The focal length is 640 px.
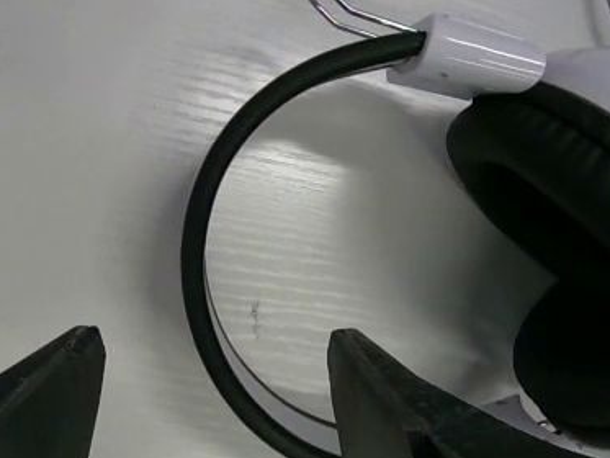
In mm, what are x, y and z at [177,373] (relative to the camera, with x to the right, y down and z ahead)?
(-45, 51, 221)

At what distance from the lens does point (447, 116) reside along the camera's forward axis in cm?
26.0

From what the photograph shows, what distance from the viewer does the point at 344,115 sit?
24.6 centimetres

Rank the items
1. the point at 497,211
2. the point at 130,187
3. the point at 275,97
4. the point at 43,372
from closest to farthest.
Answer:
the point at 43,372 < the point at 275,97 < the point at 130,187 < the point at 497,211

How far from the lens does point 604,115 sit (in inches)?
7.19

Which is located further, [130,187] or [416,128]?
[416,128]

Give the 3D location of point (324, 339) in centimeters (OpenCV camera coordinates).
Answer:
(0.7, 4.1, 23.9)

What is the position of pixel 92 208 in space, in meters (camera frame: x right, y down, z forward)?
(-0.073, -0.007, 0.216)

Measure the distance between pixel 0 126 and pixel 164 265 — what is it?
72 mm

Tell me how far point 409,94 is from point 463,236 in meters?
0.059

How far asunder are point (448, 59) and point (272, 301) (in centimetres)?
10.1

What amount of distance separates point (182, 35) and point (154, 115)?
0.101ft

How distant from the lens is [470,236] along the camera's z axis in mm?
260

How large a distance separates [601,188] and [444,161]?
0.265 ft

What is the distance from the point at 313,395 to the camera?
23.7 cm

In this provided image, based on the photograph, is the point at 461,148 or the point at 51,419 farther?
the point at 461,148

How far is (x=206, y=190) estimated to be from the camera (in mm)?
195

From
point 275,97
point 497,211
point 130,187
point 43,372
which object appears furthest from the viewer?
point 497,211

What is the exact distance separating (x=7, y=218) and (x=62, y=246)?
0.81 inches

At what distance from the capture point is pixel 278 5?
9.47 inches

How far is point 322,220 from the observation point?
24.1cm

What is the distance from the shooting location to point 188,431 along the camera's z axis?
0.727ft

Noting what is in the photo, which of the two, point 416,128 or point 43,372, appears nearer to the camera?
point 43,372
